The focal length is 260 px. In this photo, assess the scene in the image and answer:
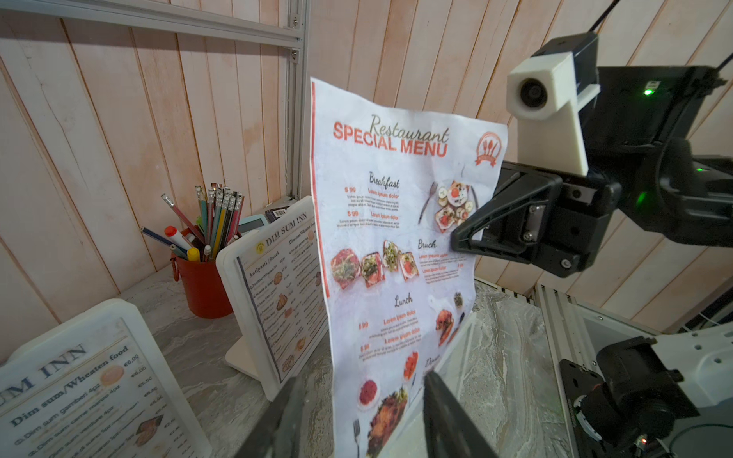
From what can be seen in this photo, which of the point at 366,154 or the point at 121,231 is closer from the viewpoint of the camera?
the point at 366,154

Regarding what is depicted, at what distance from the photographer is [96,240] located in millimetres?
393

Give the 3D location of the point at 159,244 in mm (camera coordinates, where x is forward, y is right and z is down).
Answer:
(490, -393, 28)

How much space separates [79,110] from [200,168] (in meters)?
0.19

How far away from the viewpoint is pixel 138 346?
0.646 feet

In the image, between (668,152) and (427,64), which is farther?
(427,64)

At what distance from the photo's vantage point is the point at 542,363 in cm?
47.7

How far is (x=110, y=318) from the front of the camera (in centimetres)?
17.8

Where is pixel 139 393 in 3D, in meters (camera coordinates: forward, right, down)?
(0.204, -0.183, 0.123)

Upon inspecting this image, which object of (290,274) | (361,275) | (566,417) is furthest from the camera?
(566,417)

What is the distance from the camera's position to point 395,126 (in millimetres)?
140

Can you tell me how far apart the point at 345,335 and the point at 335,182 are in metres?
0.08

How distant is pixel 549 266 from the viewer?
20.5cm

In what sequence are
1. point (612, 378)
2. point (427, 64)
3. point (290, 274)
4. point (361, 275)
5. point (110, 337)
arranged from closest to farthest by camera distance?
point (361, 275), point (110, 337), point (290, 274), point (612, 378), point (427, 64)

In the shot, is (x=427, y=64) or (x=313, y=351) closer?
(x=313, y=351)

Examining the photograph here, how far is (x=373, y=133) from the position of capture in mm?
132

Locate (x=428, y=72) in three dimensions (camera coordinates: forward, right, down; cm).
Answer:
(57.6, 13.4, -31.7)

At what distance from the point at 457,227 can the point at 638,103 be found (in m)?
0.15

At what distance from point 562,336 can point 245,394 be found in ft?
1.95

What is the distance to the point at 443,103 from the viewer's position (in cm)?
59.2

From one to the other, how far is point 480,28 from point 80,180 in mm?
701

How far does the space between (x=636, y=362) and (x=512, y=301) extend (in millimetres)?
248

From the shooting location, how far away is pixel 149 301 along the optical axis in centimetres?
42.2
